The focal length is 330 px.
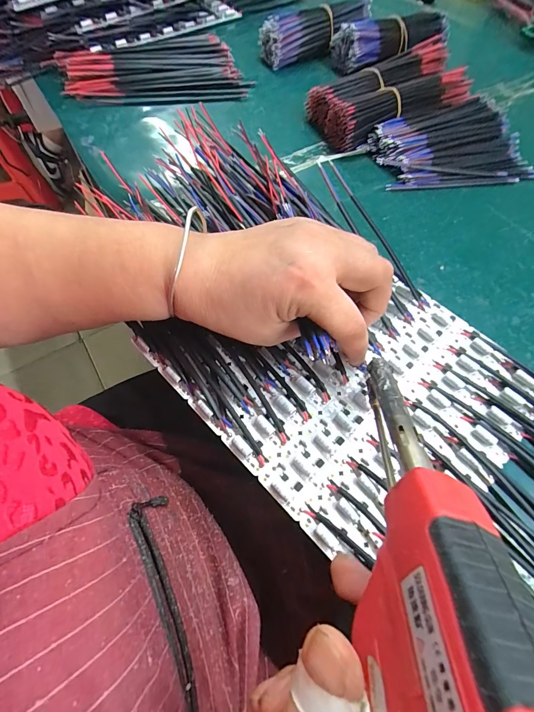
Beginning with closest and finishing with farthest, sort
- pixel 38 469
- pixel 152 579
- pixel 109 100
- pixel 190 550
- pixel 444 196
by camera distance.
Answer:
pixel 38 469 < pixel 152 579 < pixel 190 550 < pixel 444 196 < pixel 109 100

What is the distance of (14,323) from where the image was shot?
0.711ft

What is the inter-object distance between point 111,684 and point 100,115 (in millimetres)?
496

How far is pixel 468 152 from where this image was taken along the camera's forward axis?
355mm

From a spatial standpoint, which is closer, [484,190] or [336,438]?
[336,438]

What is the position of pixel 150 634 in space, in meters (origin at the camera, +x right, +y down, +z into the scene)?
(-0.058, 0.138, 0.165)

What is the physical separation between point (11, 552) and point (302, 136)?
43.9cm

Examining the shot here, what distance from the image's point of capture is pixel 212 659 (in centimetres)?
20.9

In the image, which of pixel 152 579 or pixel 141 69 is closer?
pixel 152 579

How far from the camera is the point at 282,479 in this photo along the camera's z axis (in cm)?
20.7

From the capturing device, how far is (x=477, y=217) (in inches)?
12.90

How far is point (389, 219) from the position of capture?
1.049 feet

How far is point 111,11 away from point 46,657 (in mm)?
653

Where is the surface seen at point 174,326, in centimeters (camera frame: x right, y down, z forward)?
(-6.9, -2.2, 24.8)

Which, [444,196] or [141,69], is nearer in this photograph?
[444,196]

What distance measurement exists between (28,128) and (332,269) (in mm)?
1450

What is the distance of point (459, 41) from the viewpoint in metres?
0.611

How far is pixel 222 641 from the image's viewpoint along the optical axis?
231 mm

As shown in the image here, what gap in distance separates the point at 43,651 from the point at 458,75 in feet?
1.964

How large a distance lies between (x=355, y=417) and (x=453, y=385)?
77 mm

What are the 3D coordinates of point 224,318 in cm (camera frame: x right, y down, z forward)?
(-2.5, -2.2, 19.3)

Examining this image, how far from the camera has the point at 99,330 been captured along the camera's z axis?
1065 mm

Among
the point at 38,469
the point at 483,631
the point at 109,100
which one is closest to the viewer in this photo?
the point at 483,631
